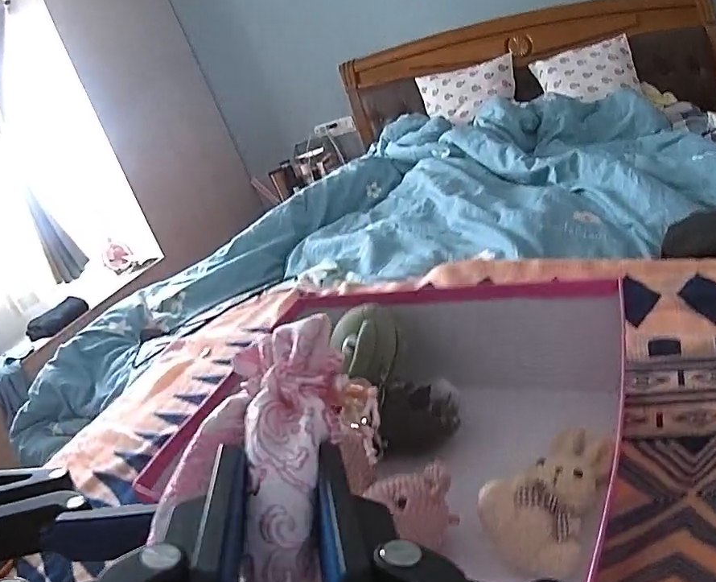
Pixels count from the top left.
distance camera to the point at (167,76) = 2.59 metres
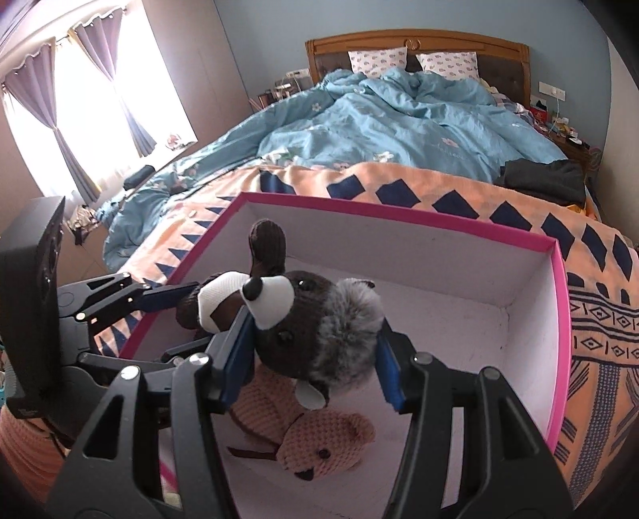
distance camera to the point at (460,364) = 0.17 metres
